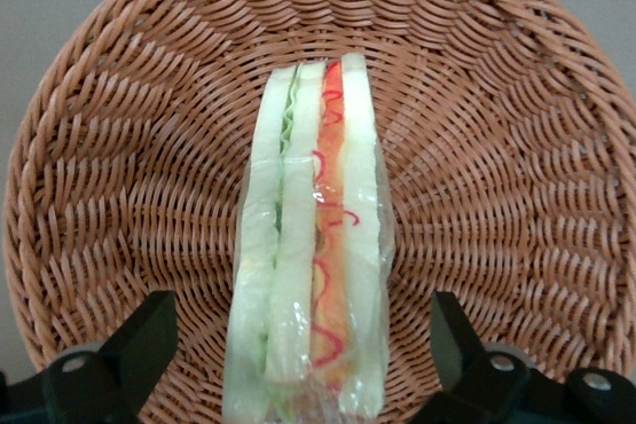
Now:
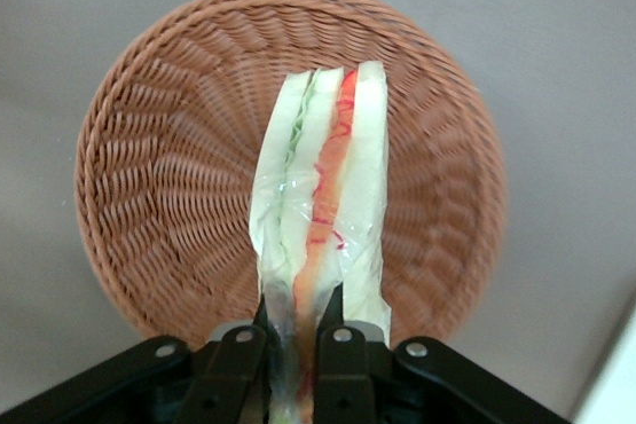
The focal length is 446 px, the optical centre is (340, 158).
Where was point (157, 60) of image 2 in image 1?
[137, 35]
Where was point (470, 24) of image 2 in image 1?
[582, 0]
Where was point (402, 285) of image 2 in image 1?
hidden
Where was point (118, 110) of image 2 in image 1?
[75, 111]
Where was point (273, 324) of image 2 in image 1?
on the gripper
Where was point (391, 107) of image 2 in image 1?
[476, 112]
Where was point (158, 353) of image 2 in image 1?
on the gripper
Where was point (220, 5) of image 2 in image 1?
out of view
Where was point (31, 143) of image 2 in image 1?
out of view
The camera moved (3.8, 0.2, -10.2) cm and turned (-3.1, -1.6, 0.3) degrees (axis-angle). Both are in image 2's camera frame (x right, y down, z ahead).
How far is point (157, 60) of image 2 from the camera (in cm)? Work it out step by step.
Same point in image 1: (137, 35)
Lens distortion: small
Corrected for the turn = (137, 35) rotated by (3.1, 1.6, -0.3) degrees = (148, 11)
Shift in y = 11 - 60 = -49 px
Pixels from centre = 11 - 158 = -147 px
Depth = (focal length * move down - pixels from centre * move ahead) / shift = (446 * 0.2 - (-147) * (-10.2)) / (-49) = (89.2 - 1499.4) / (-49) = -1410.2 / (-49) = 28.8 cm
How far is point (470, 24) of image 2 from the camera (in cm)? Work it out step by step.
Same point in image 1: (582, 0)
Lens distortion: small
Corrected for the turn = (582, 0) rotated by (3.1, 1.6, -0.3) degrees = (603, -32)
Shift in x = 603 - 470 = 133 px
Pixels from centre = 603 - 340 = 263 px
Depth = (focal length * move right - pixels from centre * move ahead) / shift = (446 * 3.8 - 263 * (-10.2)) / 133 = (1694.8 - (-2682.6)) / 133 = 4377.4 / 133 = 32.9 cm
